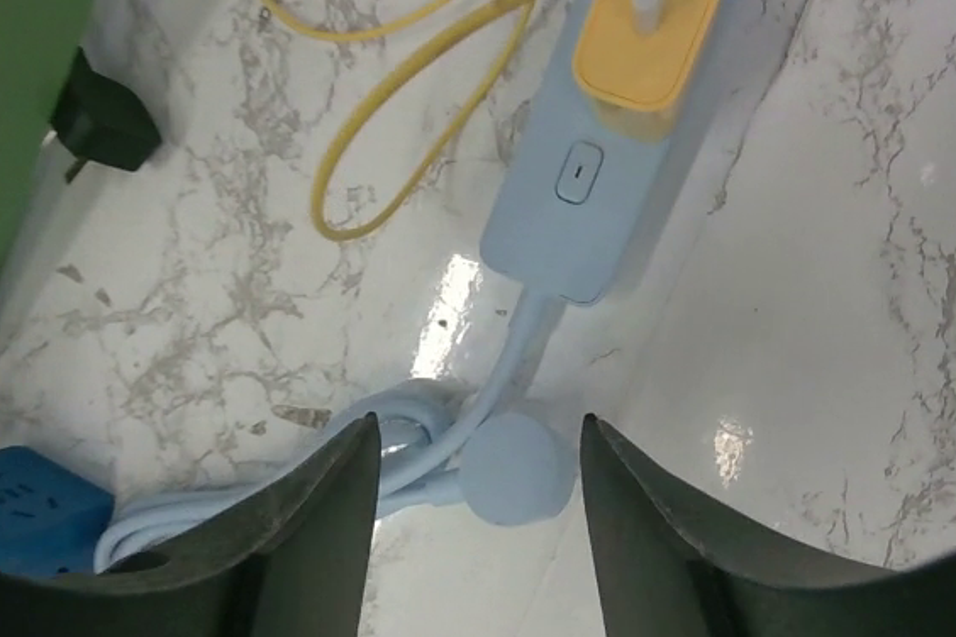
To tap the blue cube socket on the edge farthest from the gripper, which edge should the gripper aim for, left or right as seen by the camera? Left.
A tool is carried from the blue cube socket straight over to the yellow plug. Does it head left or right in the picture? Right.
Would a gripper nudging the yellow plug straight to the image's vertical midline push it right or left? Left.
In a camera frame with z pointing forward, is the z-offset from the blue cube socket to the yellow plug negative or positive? Negative.
